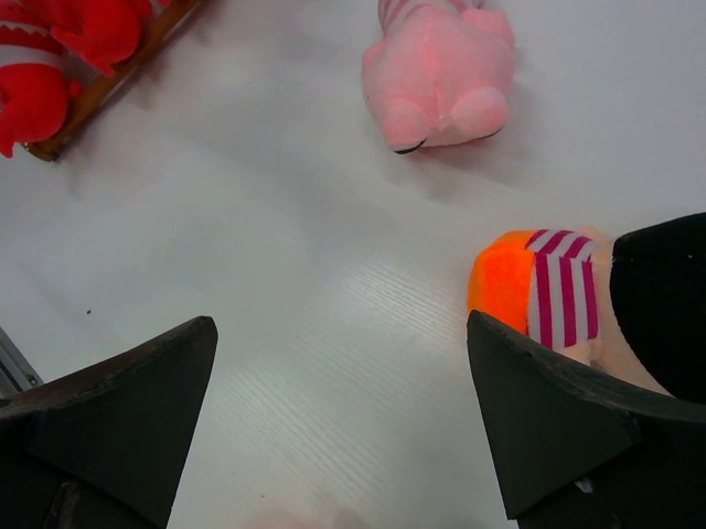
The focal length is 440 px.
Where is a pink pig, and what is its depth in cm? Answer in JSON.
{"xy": [437, 74], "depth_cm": 29.4}
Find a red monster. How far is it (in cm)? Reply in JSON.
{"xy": [35, 88], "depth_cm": 48.3}
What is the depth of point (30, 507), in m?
0.07
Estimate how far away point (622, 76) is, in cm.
32.7
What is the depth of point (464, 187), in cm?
34.6
